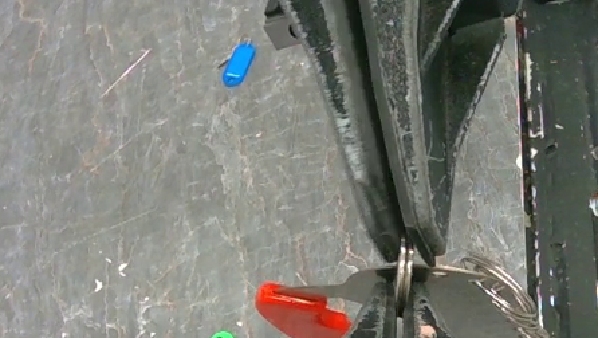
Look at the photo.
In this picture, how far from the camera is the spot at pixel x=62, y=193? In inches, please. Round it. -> 23 in
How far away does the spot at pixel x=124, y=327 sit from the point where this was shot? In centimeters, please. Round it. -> 48 cm
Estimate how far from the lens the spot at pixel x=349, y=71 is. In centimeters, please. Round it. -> 12 cm
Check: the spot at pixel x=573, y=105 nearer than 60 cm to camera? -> Yep
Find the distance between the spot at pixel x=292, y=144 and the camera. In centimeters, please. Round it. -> 50 cm
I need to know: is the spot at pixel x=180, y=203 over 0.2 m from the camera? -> Yep
